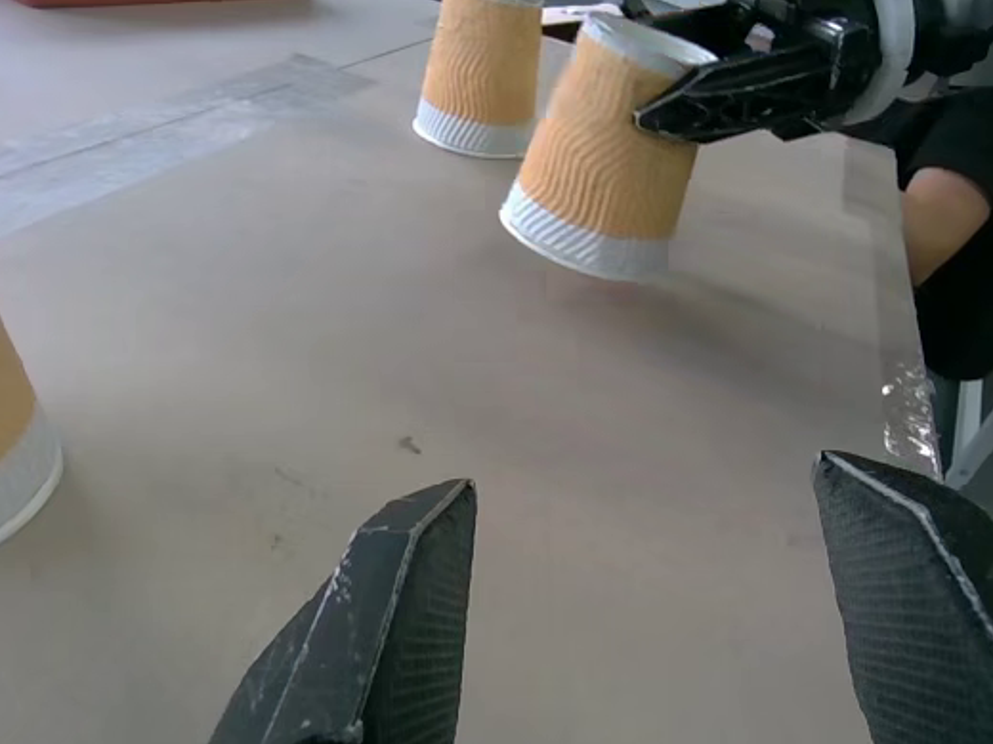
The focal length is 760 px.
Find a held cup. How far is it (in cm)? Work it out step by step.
Location: (604, 159)
Edge pixels: (570, 268), (664, 33)
Size in the image = sqrt((664 - 570)^2 + (268 - 33)^2) = 253 px
True size: about 9.2 cm
Distance = focal length * true size / size in the image = 760 * 9.2 / 253 = 27.6 cm
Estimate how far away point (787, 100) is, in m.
0.27
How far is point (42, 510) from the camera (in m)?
0.18
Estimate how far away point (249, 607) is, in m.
0.18
